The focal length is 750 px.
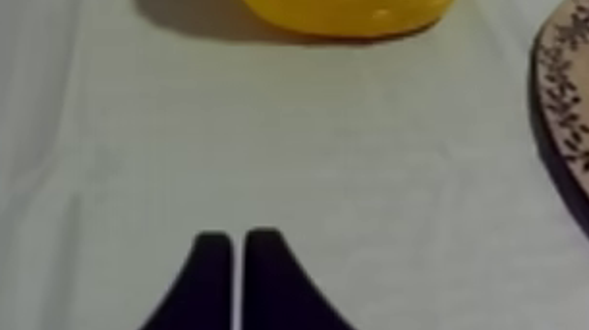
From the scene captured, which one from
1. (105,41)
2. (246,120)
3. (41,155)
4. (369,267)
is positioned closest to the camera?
(369,267)

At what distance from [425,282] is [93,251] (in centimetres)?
15.3

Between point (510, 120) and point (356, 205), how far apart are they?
0.112 m

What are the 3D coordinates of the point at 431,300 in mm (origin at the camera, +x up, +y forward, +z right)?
(-61, 331, 62)

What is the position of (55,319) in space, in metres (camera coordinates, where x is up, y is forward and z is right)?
(-0.069, 0.310, -0.103)

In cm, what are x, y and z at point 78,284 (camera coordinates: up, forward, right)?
(-5.5, 32.4, -9.6)

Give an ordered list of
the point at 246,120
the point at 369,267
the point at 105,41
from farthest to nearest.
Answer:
the point at 105,41 → the point at 246,120 → the point at 369,267

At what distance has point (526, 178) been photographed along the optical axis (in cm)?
38.3

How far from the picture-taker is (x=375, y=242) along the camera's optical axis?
0.352m

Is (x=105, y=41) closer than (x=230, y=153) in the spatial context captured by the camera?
No

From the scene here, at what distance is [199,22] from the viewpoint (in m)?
0.453

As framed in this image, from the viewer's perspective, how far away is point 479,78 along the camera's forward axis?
0.434 metres

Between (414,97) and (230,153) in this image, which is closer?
(230,153)

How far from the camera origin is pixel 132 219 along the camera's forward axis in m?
0.351

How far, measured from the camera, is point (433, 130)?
40.3cm

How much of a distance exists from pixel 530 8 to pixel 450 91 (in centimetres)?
11.2

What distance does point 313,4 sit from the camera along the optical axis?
420 mm

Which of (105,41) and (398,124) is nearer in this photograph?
(398,124)

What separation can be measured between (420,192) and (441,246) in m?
0.034

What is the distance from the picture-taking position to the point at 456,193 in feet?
1.227

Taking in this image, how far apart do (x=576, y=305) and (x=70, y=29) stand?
329 mm

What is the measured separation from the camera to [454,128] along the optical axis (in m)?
0.404

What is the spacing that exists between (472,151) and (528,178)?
0.112ft
